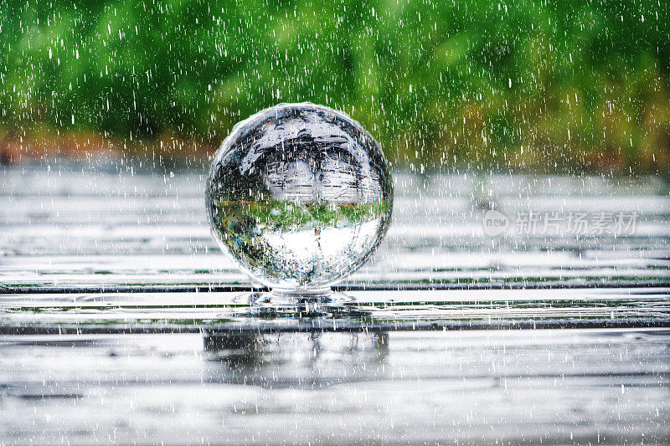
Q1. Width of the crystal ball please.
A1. Something like 8cm.

